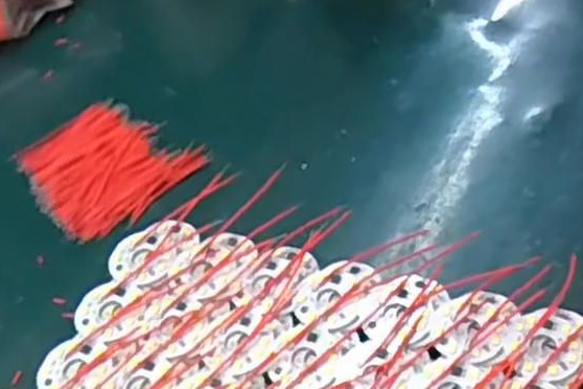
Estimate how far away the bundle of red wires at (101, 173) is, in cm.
46.4
